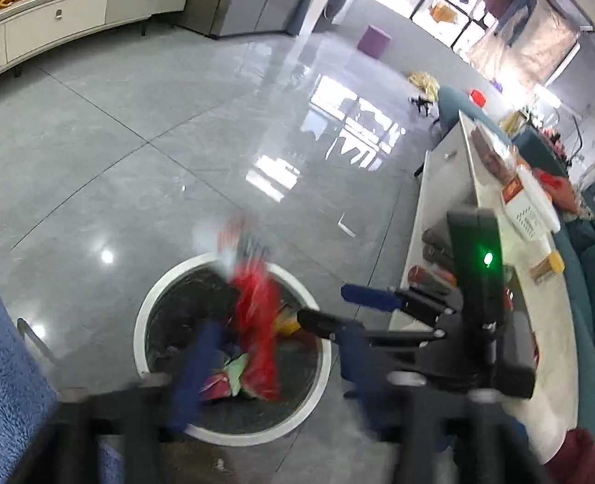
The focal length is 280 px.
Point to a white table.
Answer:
(444, 180)

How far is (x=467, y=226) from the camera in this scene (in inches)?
5.17

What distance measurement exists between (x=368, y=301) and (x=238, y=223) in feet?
1.792

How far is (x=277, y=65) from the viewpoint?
145.9 centimetres

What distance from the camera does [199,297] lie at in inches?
15.34

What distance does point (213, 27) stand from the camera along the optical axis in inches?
51.05

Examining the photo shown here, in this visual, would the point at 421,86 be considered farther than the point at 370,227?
Yes

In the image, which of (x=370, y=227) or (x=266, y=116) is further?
(x=266, y=116)

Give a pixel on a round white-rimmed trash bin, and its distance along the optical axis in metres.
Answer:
[150, 305], 0.303 metres

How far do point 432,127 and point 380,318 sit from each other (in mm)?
1995

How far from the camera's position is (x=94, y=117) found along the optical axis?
2.358 feet

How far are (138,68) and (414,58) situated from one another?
312.4cm

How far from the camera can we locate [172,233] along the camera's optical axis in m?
0.641

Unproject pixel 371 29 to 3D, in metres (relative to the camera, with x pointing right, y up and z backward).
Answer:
(0.881, 2.416, -2.469)

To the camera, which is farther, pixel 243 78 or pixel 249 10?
pixel 249 10

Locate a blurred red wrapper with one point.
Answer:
[256, 303]

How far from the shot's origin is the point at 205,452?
39.6cm

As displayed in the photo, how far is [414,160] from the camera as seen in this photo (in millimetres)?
1478

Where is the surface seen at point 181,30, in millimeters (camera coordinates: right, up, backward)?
(-719, 1381, -1335)

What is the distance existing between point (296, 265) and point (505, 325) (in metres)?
0.635
